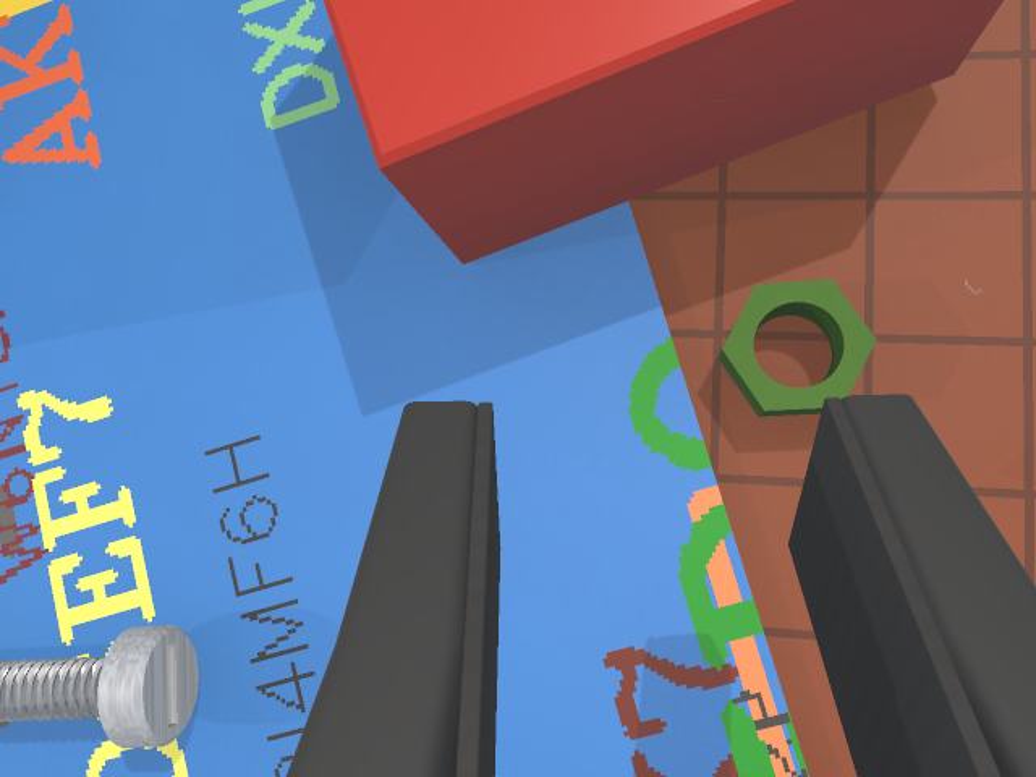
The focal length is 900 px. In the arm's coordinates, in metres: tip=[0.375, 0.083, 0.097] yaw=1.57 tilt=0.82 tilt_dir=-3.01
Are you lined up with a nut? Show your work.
Nut: at (816, 309)
Going straight down, the gripper lands at: (656, 484)
Error right in the picture ≈ 0.020 m
Error up in the picture ≈ 0.021 m
Picture right, in the arm's axes = (cos(yaw), sin(yaw)) = (cos(1.57), sin(1.57)) = (0.001, 1.000)
Picture up, in the arm's axes = (-sin(yaw), cos(yaw)) = (-1.000, 0.001)
Move = error right * picture right + error up * picture up = 0.020 * (0.001, 1.000) + 0.021 * (-1.000, 0.001) = (-0.021, 0.020) m
New position = tip + move = (0.375, 0.083) + (-0.021, 0.020) = (0.354, 0.103) m
Distance to move = sqrt((-0.021)^2 + 0.020^2) = 0.029 m
Lined up (within 0.02 m)? 0.029 >= 0.02, so no
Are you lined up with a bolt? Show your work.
Bolt: at (125, 687)
Going straight down, the gripper lands at: (656, 484)
Error right in the picture ≈ -0.066 m
Error up in the picture ≈ -0.024 m
Picture right, in the arm's axes = (cos(yaw), sin(yaw)) = (cos(1.57), sin(1.57)) = (0.001, 1.000)
Picture up, in the arm's axes = (-sin(yaw), cos(yaw)) = (-1.000, 0.001)
Move = error right * picture right + error up * picture up = -0.066 * (0.001, 1.000) + (-0.024) * (-1.000, 0.001) = (0.024, -0.066) m
New position = tip + move = (0.375, 0.083) + (0.024, -0.066) = (0.399, 0.017) m
Distance to move = sqrt(0.024^2 + (-0.066)^2) = 0.070 m
Lined up (within 0.02 m)? 0.070 >= 0.02, so no
